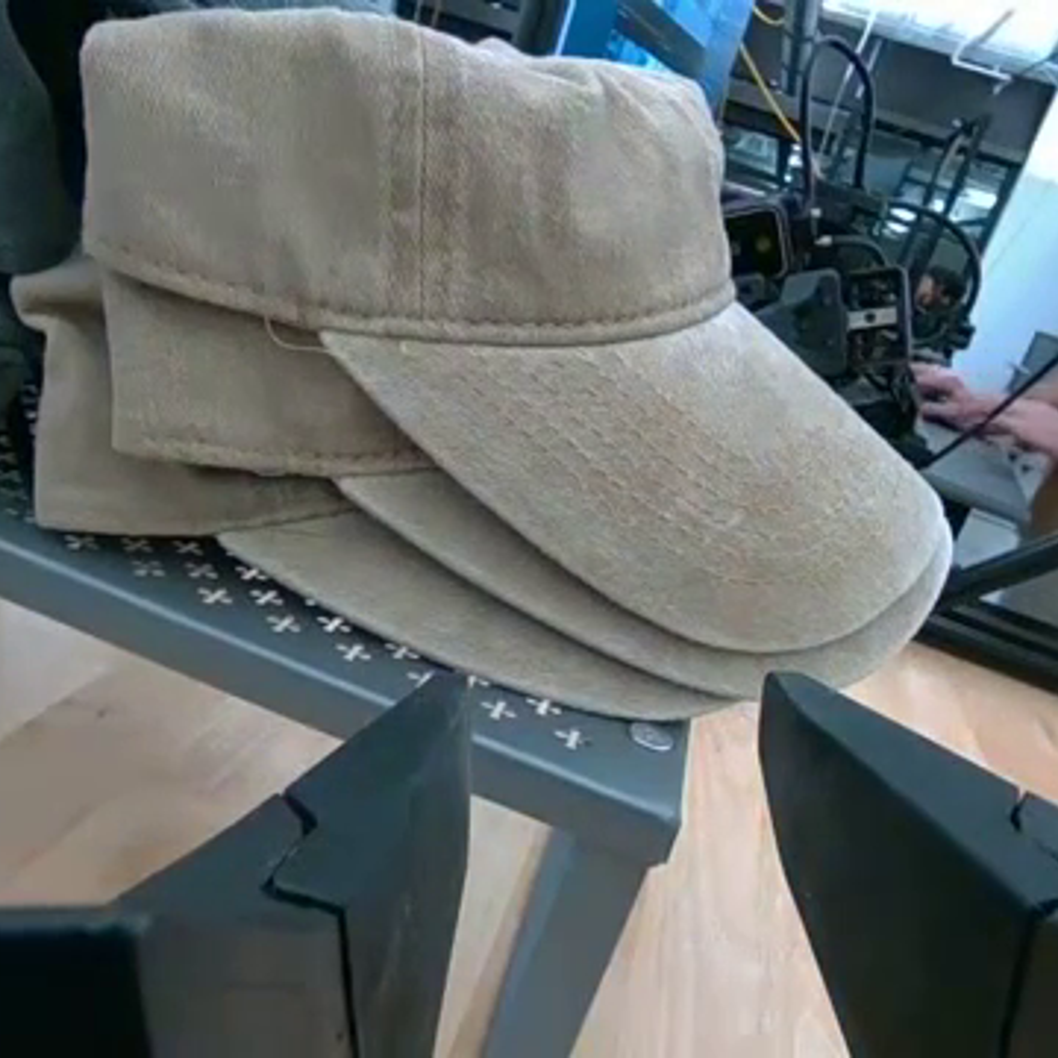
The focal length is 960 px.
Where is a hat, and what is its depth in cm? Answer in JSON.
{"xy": [409, 192], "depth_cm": 17.5}
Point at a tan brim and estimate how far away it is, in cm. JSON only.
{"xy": [671, 456], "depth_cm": 20.2}
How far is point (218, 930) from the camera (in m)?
0.04
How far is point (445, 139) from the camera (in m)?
0.17
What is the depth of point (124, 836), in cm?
32.6
